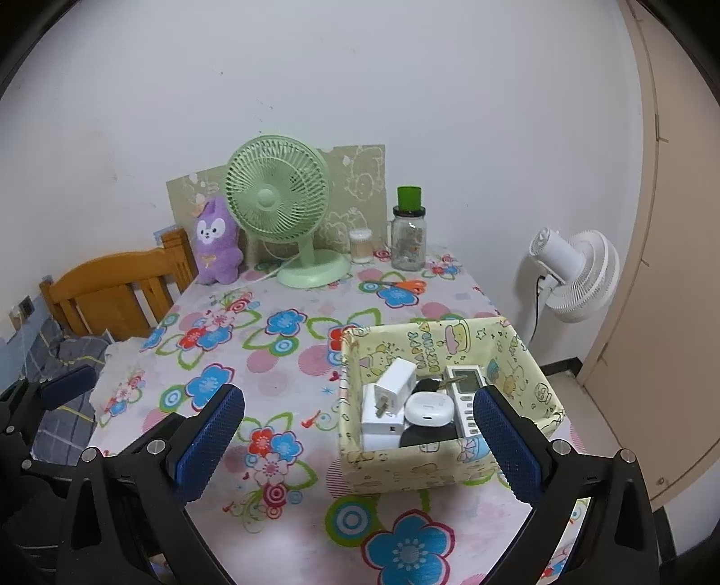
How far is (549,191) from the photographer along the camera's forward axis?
64.7cm

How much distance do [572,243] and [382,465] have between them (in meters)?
0.82

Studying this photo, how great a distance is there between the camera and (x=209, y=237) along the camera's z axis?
0.59m

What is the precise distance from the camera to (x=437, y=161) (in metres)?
0.61

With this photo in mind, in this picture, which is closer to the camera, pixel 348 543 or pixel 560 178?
pixel 348 543

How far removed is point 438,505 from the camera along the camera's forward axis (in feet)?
0.70

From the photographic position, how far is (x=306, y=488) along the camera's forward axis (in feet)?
0.79

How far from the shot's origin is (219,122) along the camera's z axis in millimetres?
511

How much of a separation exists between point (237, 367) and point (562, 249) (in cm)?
78.2

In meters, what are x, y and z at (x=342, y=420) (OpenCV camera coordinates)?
(-0.012, 0.088, 0.206)

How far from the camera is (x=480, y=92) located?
499 mm

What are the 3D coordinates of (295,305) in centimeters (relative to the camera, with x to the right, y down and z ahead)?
(-12.1, -0.5, 53.3)

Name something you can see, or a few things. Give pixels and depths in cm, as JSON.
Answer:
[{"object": "yellow box", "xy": [405, 468], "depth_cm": 17.8}]

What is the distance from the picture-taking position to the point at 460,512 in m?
0.20

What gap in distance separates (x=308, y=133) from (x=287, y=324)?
45.1 cm

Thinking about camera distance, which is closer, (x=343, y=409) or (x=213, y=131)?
(x=343, y=409)

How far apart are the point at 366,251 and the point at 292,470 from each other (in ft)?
1.70

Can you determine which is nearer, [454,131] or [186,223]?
[454,131]
